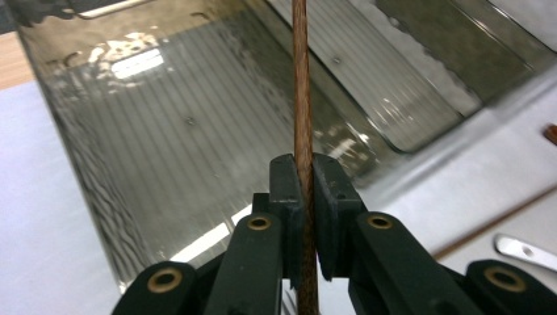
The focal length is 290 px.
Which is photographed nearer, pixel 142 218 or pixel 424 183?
pixel 142 218

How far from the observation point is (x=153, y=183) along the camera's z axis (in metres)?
0.228

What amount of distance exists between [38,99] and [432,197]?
364mm

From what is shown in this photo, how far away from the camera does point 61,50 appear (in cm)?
27.1

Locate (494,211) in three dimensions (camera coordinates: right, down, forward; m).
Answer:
(0.194, 0.049, 0.251)

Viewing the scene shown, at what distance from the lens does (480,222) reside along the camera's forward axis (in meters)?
0.246

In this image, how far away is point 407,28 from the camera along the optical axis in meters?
0.303

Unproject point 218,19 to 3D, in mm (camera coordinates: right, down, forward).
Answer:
(-64, -153, 312)

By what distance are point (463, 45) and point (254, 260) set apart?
0.299 meters

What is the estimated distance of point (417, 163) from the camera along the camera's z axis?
0.866ft

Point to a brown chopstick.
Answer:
[302, 92]

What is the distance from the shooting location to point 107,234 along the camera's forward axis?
0.155 meters

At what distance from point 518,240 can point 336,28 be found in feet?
0.892

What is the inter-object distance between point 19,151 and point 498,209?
41.4 cm

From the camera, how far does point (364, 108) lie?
282 mm

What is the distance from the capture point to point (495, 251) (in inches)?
9.29

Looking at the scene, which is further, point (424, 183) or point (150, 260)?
point (424, 183)

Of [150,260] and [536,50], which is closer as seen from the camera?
[150,260]
